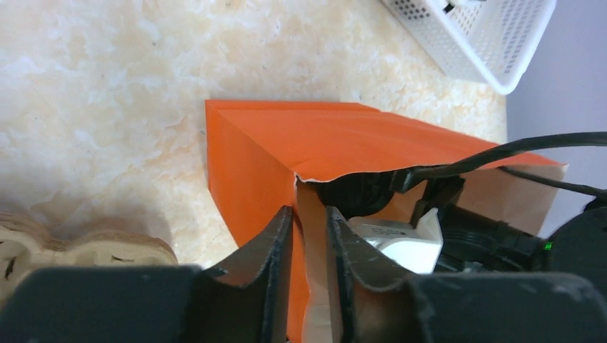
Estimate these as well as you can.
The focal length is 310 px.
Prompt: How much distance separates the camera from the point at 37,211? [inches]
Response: Roughly 12.2 inches

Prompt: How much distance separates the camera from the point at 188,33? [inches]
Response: Roughly 14.0 inches

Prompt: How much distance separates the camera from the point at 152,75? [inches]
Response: Roughly 13.6 inches

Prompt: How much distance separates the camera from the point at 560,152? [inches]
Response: Roughly 25.3 inches

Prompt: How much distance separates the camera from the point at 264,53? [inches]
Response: Roughly 15.8 inches

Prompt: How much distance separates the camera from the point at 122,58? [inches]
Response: Roughly 13.0 inches

